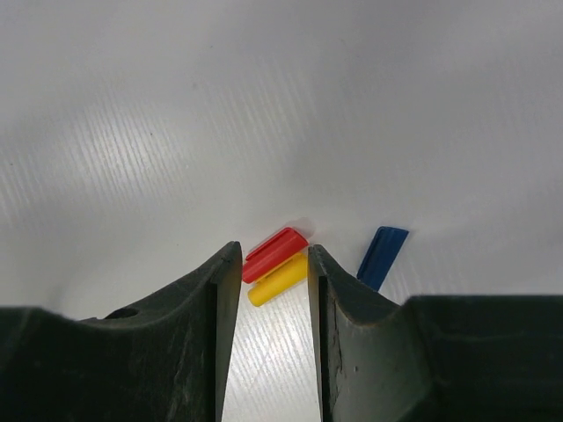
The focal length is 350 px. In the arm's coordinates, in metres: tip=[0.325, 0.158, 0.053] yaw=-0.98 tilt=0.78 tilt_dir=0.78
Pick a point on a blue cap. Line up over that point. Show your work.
Blue cap: pixel (383, 257)
Spot straight below the gripper: (295, 231)
Gap right in the image ≈ 0.047 m
Gap up in the image ≈ -0.012 m
Image right, in the arm's axes = (cos(yaw), sin(yaw)) = (cos(-0.98), sin(-0.98)) = (0.557, -0.830)
Image up, in the arm's axes = (-sin(yaw), cos(yaw)) = (0.830, 0.557)
Move = gap right · image right + gap up · image up = 0.047 · (0.557, -0.830) + (-0.012) · (0.830, 0.557) = (0.016, -0.046) m
Target = tip + move = (0.325, 0.158) + (0.016, -0.046) = (0.341, 0.112) m
Distance to move = √(0.016² + (-0.046)²) = 0.049 m
Lined up before moving (within 0.02 m)? 0.049 ≥ 0.02, so no
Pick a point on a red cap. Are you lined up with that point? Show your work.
Red cap: pixel (275, 253)
Spot straight below the gripper: (295, 231)
Gap right in the image ≈ -0.010 m
Gap up in the image ≈ -0.013 m
Image right, in the arm's axes = (cos(yaw), sin(yaw)) = (cos(-0.98), sin(-0.98)) = (0.557, -0.830)
Image up, in the arm's axes = (-sin(yaw), cos(yaw)) = (0.830, 0.557)
Move = gap right · image right + gap up · image up = -0.010 · (0.557, -0.830) + (-0.013) · (0.830, 0.557) = (-0.016, 0.001) m
Target = tip + move = (0.325, 0.158) + (-0.016, 0.001) = (0.309, 0.159) m
Distance to move = √((-0.016)² + 0.001²) = 0.016 m
Lined up (within 0.02 m)? 0.016 < 0.02, so yes
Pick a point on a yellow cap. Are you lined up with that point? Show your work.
Yellow cap: pixel (277, 280)
Spot straight below the gripper: (295, 231)
Gap right in the image ≈ -0.009 m
Gap up in the image ≈ -0.028 m
Image right, in the arm's axes = (cos(yaw), sin(yaw)) = (cos(-0.98), sin(-0.98)) = (0.557, -0.830)
Image up, in the arm's axes = (-sin(yaw), cos(yaw)) = (0.830, 0.557)
Move = gap right · image right + gap up · image up = -0.009 · (0.557, -0.830) + (-0.028) · (0.830, 0.557) = (-0.028, -0.008) m
Target = tip + move = (0.325, 0.158) + (-0.028, -0.008) = (0.297, 0.150) m
Distance to move = √((-0.028)² + (-0.008)²) = 0.029 m
Lined up (within 0.02 m)? 0.029 ≥ 0.02, so no
